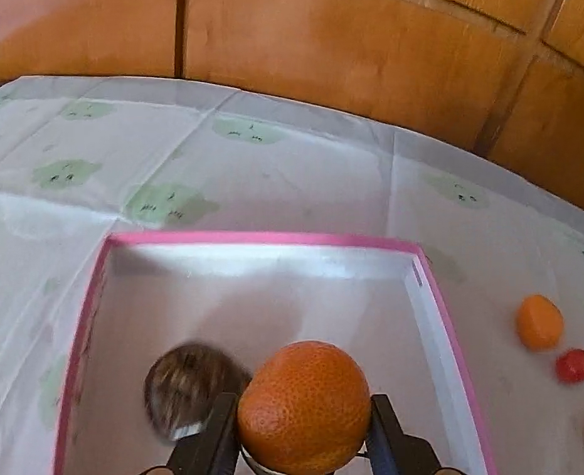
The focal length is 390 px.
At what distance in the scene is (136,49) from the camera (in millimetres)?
433

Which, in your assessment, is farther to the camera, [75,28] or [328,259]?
[75,28]

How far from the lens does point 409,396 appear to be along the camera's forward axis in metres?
0.187

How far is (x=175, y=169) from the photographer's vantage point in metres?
0.298

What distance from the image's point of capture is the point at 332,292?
230 mm

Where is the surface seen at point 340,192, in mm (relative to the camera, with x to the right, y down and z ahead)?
(38, -37, 308)

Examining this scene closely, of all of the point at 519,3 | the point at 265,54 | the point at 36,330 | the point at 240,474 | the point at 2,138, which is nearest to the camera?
the point at 240,474

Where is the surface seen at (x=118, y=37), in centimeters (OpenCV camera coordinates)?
(-22.4, -27.2, 42.2)

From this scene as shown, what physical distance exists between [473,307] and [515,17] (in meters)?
0.320

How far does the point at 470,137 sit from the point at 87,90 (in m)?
0.467

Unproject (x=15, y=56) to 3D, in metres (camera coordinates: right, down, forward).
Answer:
(-0.432, -0.311, 0.447)

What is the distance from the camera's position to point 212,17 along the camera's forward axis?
0.393 meters

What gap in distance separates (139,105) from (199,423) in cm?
34.7

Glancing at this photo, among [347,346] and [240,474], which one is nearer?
[240,474]

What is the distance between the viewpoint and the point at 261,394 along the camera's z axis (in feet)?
0.310

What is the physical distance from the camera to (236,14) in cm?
38.8

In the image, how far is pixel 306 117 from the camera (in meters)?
0.395

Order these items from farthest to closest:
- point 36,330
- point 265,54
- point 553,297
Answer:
point 265,54, point 553,297, point 36,330

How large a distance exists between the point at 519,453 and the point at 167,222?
0.270 meters

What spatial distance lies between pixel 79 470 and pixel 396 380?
16.9 cm

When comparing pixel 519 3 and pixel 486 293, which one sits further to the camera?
pixel 519 3

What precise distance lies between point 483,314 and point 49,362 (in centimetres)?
27.8

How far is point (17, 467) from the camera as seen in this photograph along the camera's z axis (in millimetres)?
128
